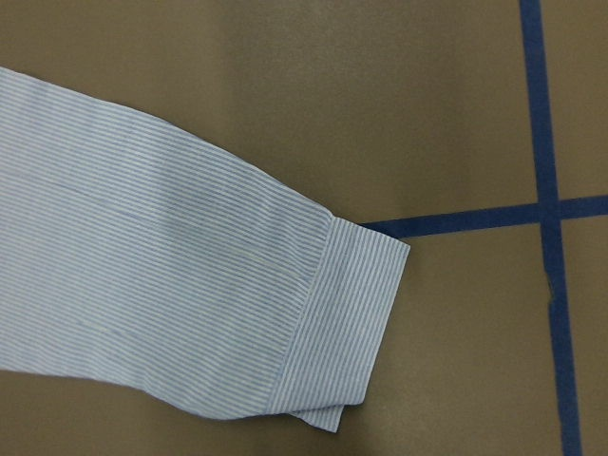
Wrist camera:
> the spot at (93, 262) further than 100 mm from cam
yes
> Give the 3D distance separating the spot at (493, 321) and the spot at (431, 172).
around 83 mm
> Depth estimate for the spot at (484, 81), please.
around 221 mm
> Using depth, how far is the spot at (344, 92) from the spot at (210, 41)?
around 75 mm
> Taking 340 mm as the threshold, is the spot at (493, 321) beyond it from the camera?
no
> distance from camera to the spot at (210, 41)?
around 230 mm
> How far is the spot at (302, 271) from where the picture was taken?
around 222 mm
